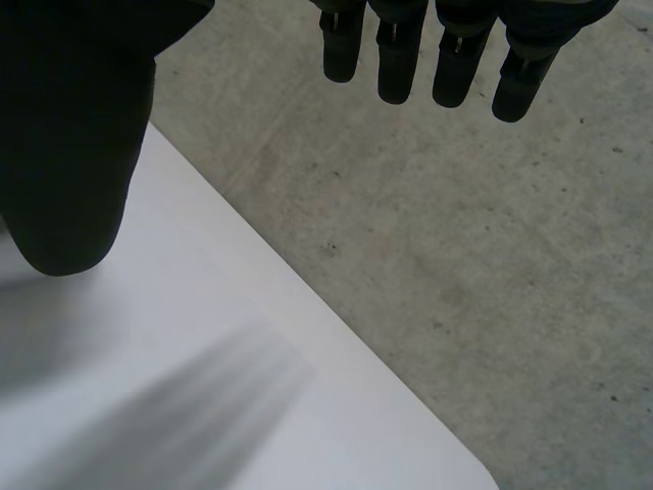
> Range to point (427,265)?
The camera is separated from point (427,265) by 616 millimetres.
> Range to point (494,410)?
The camera is separated from point (494,410) by 610 millimetres.
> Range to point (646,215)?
The camera is separated from point (646,215) by 519 millimetres.
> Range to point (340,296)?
The camera is separated from point (340,296) by 669 millimetres.
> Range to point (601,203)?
The camera is separated from point (601,203) by 533 millimetres.
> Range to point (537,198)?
The camera is separated from point (537,198) by 557 millimetres.
